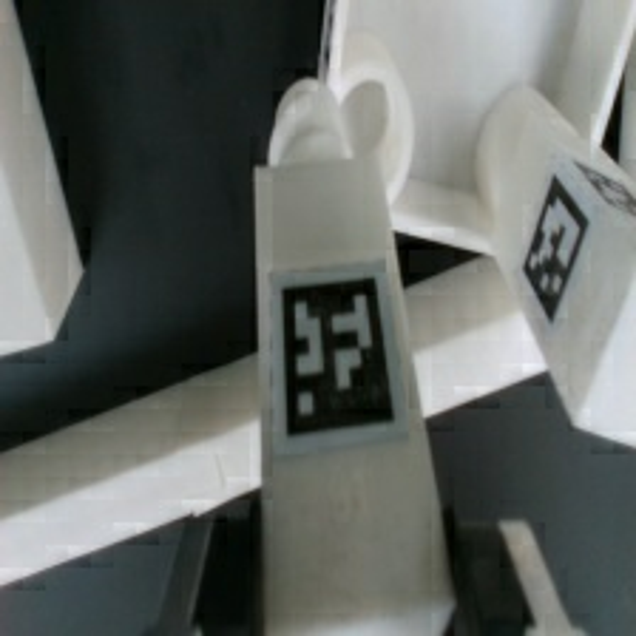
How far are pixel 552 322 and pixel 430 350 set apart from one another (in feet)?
0.188

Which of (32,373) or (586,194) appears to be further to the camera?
(32,373)

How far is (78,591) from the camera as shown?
25.1 cm

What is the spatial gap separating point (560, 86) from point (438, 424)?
106 millimetres

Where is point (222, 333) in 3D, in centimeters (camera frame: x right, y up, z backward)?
(-4.7, -0.6, -20.9)

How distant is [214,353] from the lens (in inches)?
8.36

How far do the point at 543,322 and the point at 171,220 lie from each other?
0.473 ft

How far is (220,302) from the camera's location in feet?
0.670

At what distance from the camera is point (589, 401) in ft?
0.387

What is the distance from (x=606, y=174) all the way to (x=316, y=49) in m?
0.103

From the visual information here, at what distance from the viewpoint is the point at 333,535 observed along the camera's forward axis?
71mm

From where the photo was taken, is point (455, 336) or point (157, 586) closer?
point (455, 336)

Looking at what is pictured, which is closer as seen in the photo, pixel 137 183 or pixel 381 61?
pixel 381 61

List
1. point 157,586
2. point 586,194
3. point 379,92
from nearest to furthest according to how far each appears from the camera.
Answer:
point 586,194 < point 379,92 < point 157,586

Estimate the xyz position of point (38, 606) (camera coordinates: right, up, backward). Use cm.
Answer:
(-16.0, -9.3, -25.2)

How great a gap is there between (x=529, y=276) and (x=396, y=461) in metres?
0.094

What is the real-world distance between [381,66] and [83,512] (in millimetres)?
161

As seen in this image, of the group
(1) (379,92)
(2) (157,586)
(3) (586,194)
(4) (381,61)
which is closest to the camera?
(3) (586,194)

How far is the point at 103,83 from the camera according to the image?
0.567 feet

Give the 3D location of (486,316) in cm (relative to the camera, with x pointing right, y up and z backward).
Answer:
(6.8, -0.1, -18.6)

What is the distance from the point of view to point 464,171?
0.628 ft

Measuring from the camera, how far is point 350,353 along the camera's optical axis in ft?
0.266

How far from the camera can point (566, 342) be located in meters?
0.128
